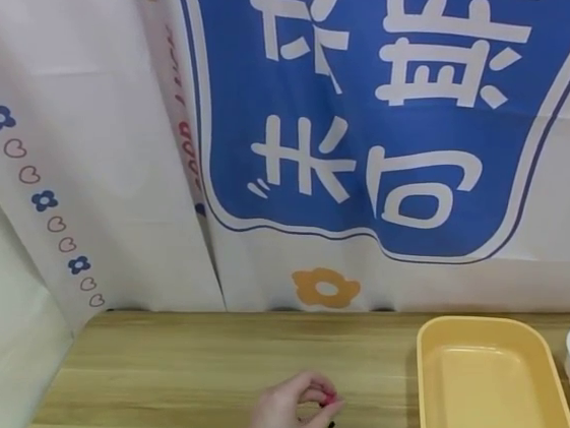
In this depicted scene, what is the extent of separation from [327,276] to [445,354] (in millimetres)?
202

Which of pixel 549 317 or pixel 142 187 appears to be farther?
pixel 549 317

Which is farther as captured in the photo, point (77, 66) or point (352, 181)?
point (352, 181)

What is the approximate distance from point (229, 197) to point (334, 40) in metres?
0.296

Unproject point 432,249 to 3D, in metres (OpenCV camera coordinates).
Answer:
(0.189, 0.050, 0.621)

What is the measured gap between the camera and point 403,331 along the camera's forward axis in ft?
2.416

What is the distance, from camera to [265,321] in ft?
2.566

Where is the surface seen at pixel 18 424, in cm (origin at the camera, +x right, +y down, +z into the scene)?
(-34.8, 30.6, 64.8)

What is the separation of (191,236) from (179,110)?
19.5cm

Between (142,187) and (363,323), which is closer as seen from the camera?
(142,187)

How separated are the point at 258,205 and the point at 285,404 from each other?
0.935 feet

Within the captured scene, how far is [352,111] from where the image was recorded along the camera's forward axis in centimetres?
48.6

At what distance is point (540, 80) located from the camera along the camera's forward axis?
44.5 centimetres

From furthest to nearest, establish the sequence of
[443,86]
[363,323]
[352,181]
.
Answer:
[363,323] > [352,181] > [443,86]

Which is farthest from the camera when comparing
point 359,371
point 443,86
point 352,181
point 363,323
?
point 363,323

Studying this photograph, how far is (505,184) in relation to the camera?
53.9cm

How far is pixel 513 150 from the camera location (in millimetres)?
509

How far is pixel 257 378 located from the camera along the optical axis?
2.282ft

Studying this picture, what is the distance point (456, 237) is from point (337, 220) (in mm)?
150

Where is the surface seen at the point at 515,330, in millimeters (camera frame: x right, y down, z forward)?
(310, 175, 644)

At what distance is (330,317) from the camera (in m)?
0.777

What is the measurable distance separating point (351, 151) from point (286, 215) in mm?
148

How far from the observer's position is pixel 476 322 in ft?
2.141
